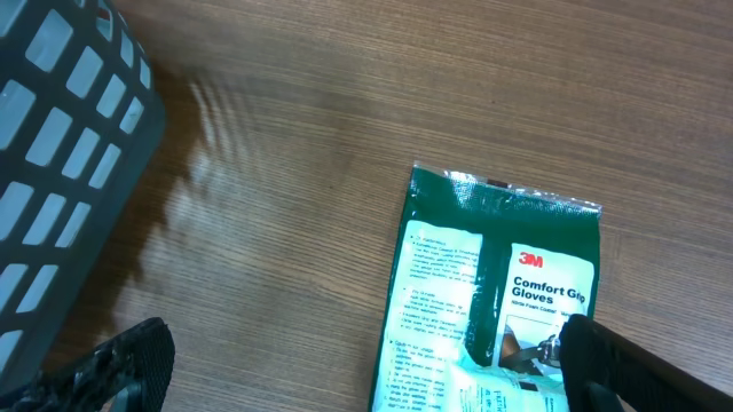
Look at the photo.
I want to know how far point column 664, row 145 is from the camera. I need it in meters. Point column 664, row 145 sits about 0.283 meters away.
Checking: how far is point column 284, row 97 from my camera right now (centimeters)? 28.4 centimeters.
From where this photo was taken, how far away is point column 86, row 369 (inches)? Maybe 2.6 inches.
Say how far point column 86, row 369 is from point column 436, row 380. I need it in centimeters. I get 19.6 centimeters.
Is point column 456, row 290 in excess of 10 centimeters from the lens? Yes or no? Yes
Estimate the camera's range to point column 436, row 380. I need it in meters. 0.223 meters or so.
